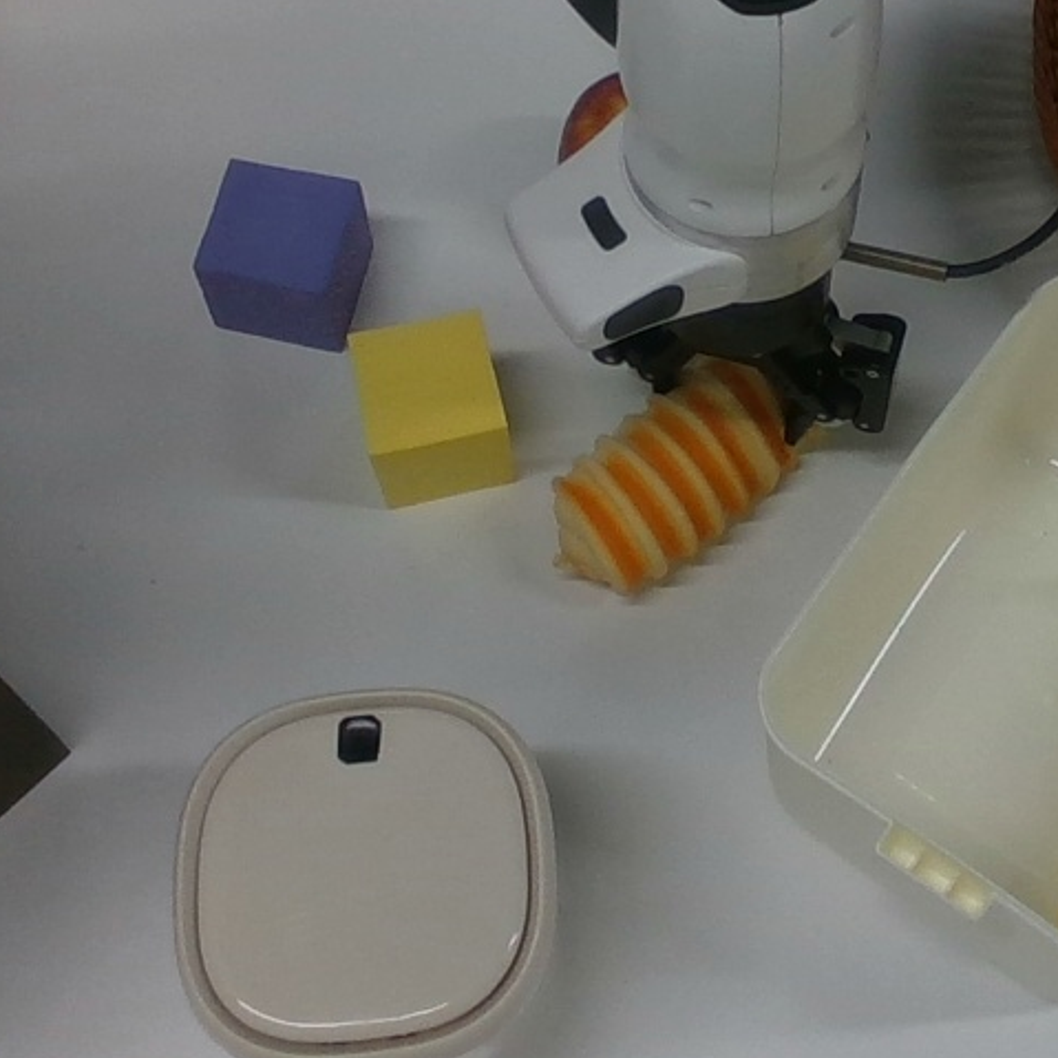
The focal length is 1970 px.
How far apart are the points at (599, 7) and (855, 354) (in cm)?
20.6
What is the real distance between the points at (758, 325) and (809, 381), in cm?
8.8
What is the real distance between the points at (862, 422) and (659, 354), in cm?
9.2
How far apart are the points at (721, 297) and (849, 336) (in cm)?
10.7
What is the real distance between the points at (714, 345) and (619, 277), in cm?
8.5
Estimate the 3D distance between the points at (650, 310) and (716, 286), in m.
0.025
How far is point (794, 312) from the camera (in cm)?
75.7
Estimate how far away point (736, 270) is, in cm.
69.7
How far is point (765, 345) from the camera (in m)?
0.769
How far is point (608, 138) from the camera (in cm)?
71.5
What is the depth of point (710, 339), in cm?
76.7
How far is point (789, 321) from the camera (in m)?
0.759
